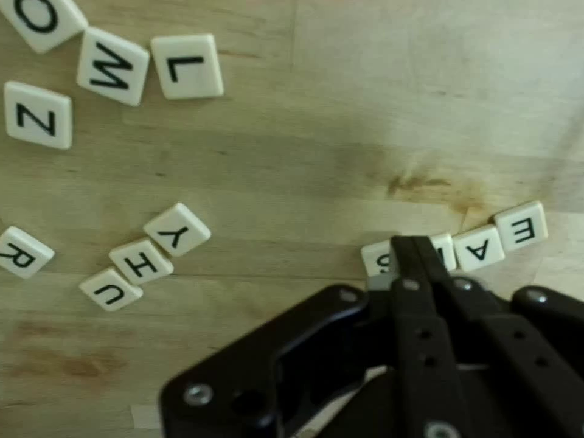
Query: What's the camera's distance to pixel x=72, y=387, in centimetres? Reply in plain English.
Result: Pixel x=72, y=387 sits 24.1 cm from the camera.
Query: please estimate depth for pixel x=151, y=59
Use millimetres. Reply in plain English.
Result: The estimated depth of pixel x=151, y=59 from the camera is 145 mm.
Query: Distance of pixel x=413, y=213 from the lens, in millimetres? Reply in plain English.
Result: The estimated depth of pixel x=413, y=213 from the camera is 176 mm.
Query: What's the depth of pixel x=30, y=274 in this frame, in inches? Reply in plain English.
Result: From where the picture was taken, pixel x=30, y=274 is about 7.5 in away.
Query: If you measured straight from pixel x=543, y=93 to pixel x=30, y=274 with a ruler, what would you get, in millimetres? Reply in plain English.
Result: As the crow flies, pixel x=543, y=93 to pixel x=30, y=274 is 207 mm.
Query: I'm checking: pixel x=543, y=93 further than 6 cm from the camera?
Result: yes
